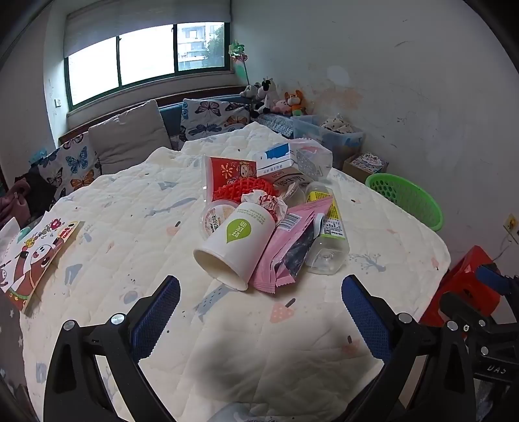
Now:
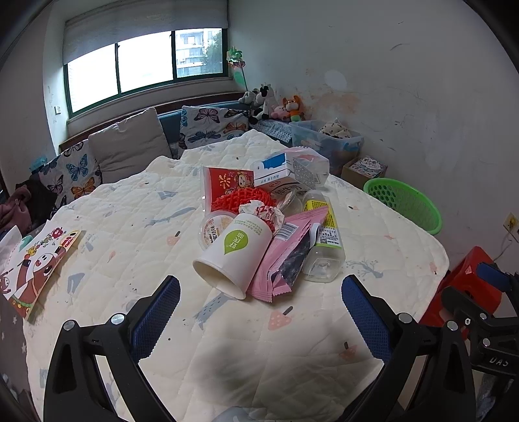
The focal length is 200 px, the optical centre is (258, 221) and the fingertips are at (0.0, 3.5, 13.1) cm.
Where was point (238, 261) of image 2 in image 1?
[240, 250]
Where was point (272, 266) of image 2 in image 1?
[276, 256]
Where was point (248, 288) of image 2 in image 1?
[251, 279]
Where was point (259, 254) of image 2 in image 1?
[262, 244]
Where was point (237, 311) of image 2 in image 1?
[239, 303]
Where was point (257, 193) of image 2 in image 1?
[259, 183]
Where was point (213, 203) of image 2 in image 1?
[215, 192]
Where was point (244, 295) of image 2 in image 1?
[246, 286]
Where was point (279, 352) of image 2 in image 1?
[281, 346]
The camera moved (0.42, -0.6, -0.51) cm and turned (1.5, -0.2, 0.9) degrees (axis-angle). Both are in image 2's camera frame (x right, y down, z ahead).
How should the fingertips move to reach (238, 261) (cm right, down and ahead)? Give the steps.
In image 1: (240, 250)
Lens distortion: small
With the camera's turn undone = (240, 250) rotated by (-1.5, 0.2, -0.9) degrees = (241, 256)
Shift in y = 256 - 261 = -5 px, too small to triangulate
Depth by eye ~ 19.2 cm
Right of the camera = (x - centre x) * depth / focal length = (238 - 258) * 19.2 / 200 = -1.9 cm
Down from the camera = (y - centre y) * depth / focal length = (261 - 221) * 19.2 / 200 = 3.8 cm
From the fingertips = (right, down, depth) - fingertips = (-1.9, 3.8, 19.2) - (0.0, 3.5, 13.1) = (-1.9, 0.3, 6.1) cm
Would closing now pinch that exact spot? no
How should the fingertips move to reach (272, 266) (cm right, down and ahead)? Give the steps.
In image 1: (276, 256)
Lens distortion: small
With the camera's turn undone = (276, 256) rotated by (-1.5, 0.2, -0.9) degrees = (277, 261)
Shift in x = 277 - 272 = 5 px, too small to triangulate
Depth by eye ~ 20.3 cm
Right of the camera = (x - centre x) * depth / focal length = (272 - 258) * 20.3 / 200 = 1.4 cm
Down from the camera = (y - centre y) * depth / focal length = (266 - 221) * 20.3 / 200 = 4.6 cm
From the fingertips = (right, down, depth) - fingertips = (1.4, 4.6, 20.3) - (0.0, 3.5, 13.1) = (1.4, 1.1, 7.2) cm
Would closing now pinch that exact spot? no
